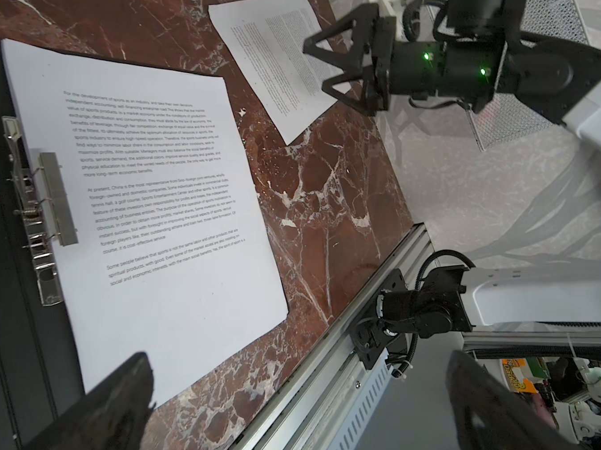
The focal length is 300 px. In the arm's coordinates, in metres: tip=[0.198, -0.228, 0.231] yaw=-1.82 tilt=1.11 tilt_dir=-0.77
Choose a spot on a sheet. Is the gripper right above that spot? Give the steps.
Sheet: at (171, 284)
Spot straight below the gripper: (99, 356)
Error right in the image ≈ 0.047 m
Error up in the image ≈ 0.055 m
Image right, in the arm's axes = (cos(yaw), sin(yaw)) = (cos(-1.82), sin(-1.82)) = (-0.247, -0.969)
Image up, in the arm's axes = (-sin(yaw), cos(yaw)) = (0.969, -0.247)
Move = error right · image right + error up · image up = 0.047 · (-0.247, -0.969) + 0.055 · (0.969, -0.247) = (0.042, -0.059) m
New position = tip + move = (0.198, -0.228) + (0.042, -0.059) = (0.240, -0.287) m
Length of the move = √(0.042² + (-0.059)²) = 0.072 m
Lined up (within 0.02 m)? 0.072 ≥ 0.02, so no
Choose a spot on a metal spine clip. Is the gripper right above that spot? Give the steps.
Metal spine clip: at (31, 203)
Spot straight below the gripper: (99, 356)
Error right in the image ≈ -0.070 m
Error up in the image ≈ 0.099 m
Image right, in the arm's axes = (cos(yaw), sin(yaw)) = (cos(-1.82), sin(-1.82)) = (-0.247, -0.969)
Image up, in the arm's axes = (-sin(yaw), cos(yaw)) = (0.969, -0.247)
Move = error right · image right + error up · image up = -0.070 · (-0.247, -0.969) + 0.099 · (0.969, -0.247) = (0.113, 0.043) m
New position = tip + move = (0.198, -0.228) + (0.113, 0.043) = (0.311, -0.185) m
Length of the move = √(0.113² + 0.043²) = 0.121 m
Lined up (within 0.02 m)? 0.121 ≥ 0.02, so no
